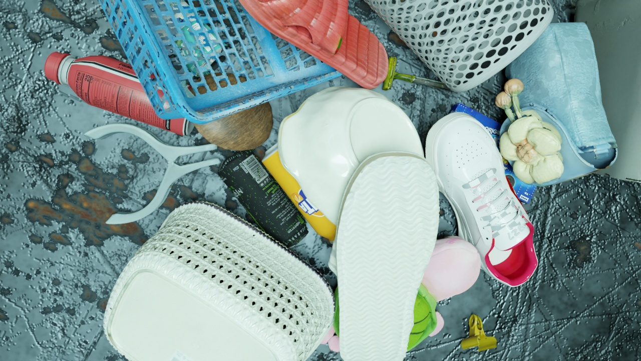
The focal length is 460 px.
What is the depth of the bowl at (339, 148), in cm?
54.4
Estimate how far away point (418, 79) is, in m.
0.598
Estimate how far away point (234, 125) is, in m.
0.543
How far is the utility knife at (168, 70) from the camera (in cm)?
54.4
